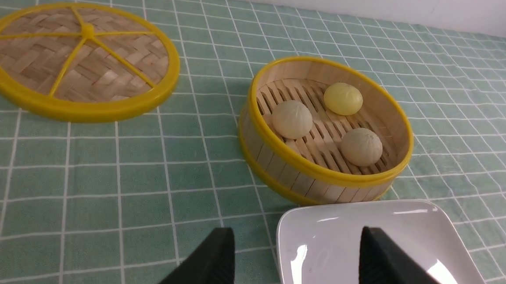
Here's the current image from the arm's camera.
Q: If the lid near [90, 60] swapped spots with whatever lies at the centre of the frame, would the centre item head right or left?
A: left
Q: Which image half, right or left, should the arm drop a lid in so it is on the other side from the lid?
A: right
